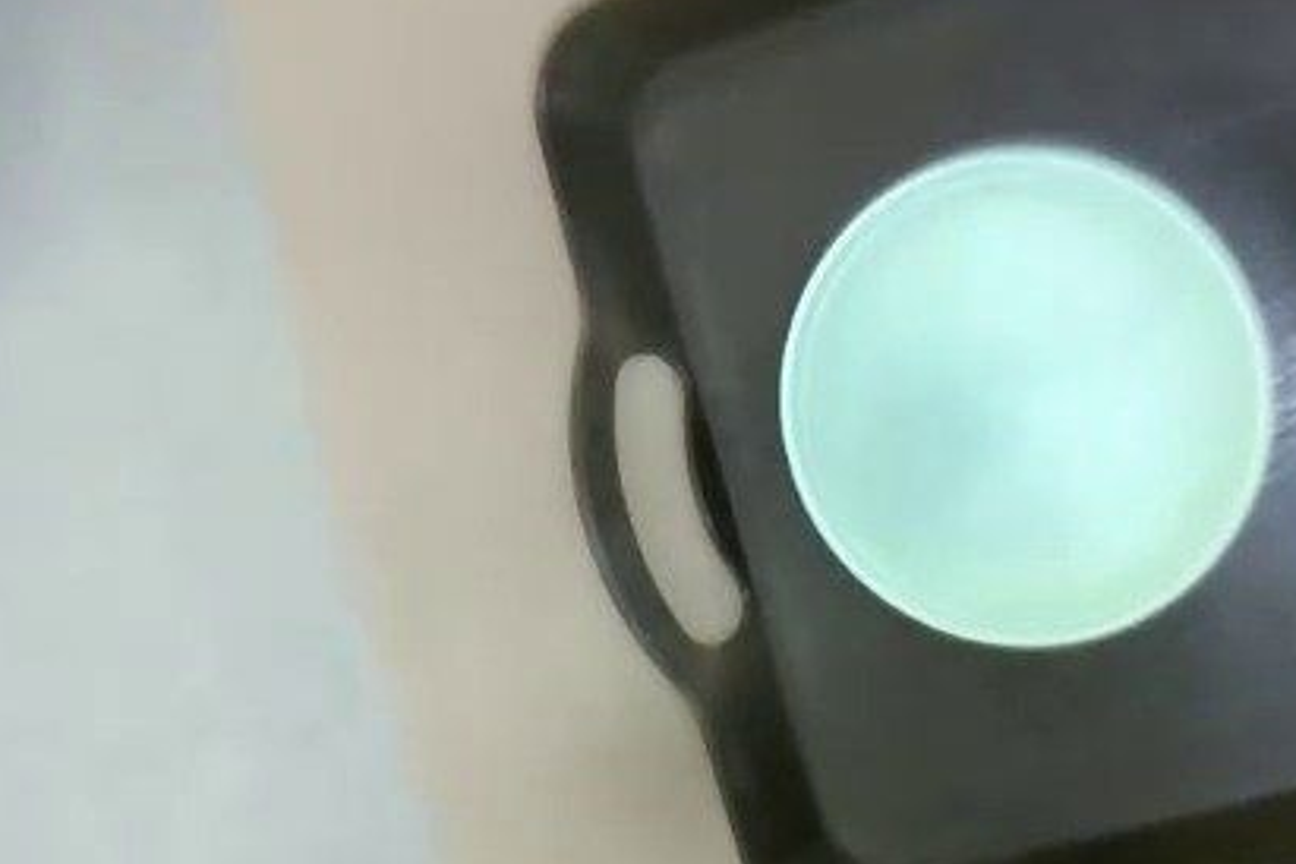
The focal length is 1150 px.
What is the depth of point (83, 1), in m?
1.403
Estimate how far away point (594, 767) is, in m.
0.353
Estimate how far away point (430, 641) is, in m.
0.362
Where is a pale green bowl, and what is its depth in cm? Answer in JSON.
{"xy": [1023, 357], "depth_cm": 30.2}
